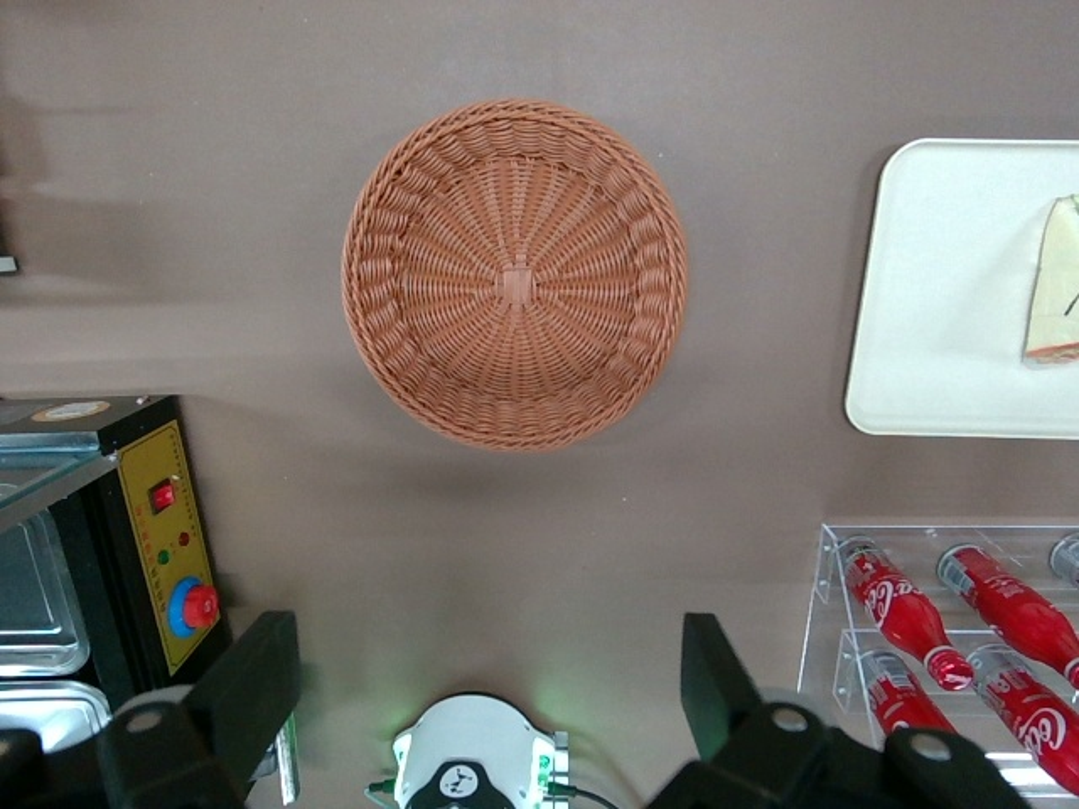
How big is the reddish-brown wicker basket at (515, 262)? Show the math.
Real span ≈ 29.1 cm
Opposite edges: (514, 100), (514, 449)
Span in pixels = 449 - 100 = 349 px
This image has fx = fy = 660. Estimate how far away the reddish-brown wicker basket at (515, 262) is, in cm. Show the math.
Distance from the camera = focal length * real span / span in pixels = 660 * 29.1 / 349 = 55.0 cm
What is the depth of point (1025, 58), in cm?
53.7
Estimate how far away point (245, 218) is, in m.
0.598
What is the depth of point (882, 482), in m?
0.653
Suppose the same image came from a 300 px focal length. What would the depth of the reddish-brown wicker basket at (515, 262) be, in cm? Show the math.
Distance from the camera = focal length * real span / span in pixels = 300 * 29.1 / 349 = 25.0 cm
